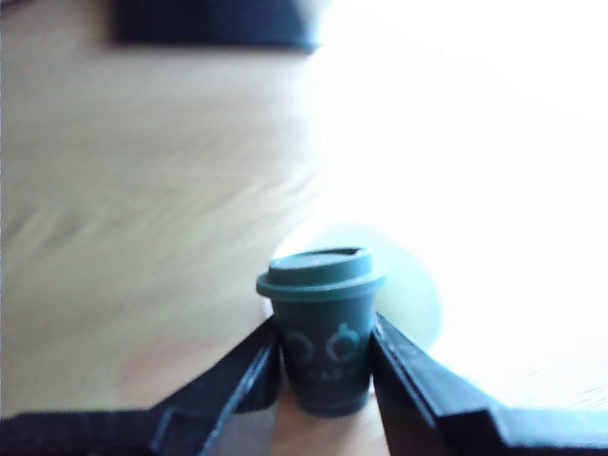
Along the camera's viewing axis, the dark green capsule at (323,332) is 105 millimetres out.
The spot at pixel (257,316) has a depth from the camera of 258 millimetres.
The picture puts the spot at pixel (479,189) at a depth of 364 millimetres.
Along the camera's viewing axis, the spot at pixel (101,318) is 239 millimetres out.
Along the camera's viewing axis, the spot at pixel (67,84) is 334 millimetres out.
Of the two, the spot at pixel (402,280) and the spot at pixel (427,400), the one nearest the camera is the spot at pixel (427,400).
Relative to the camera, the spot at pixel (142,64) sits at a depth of 366 millimetres.
